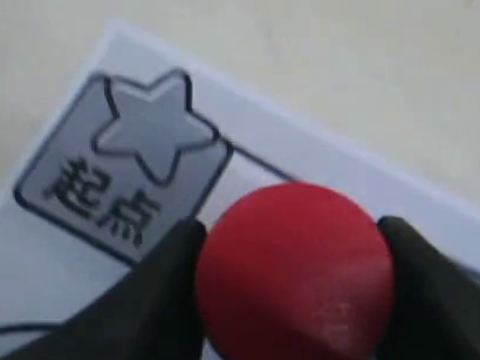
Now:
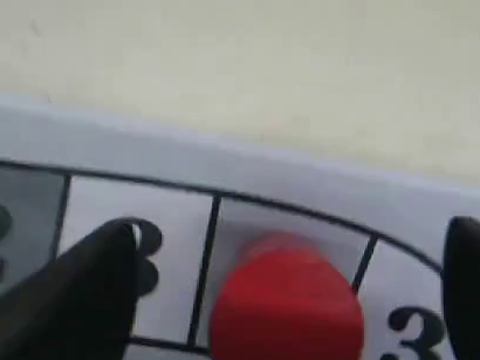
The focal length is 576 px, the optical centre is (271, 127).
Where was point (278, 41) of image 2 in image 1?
out of view
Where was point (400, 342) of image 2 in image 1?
out of view
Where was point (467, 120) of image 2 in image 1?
out of view
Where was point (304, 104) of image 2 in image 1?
out of view
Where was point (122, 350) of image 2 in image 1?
on the gripper
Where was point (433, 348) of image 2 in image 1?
out of view
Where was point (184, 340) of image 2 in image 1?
out of view
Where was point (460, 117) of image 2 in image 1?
out of view
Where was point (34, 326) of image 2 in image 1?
on the gripper
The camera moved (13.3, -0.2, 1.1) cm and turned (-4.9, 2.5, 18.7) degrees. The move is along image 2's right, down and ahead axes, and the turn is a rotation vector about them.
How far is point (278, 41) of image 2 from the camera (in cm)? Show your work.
Match in image 1: out of view, so can't triangulate
Depth by eye ≈ 17.9 cm
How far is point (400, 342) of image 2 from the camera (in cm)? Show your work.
Match in image 1: out of view, so can't triangulate
Depth by eye ≈ 17.4 cm
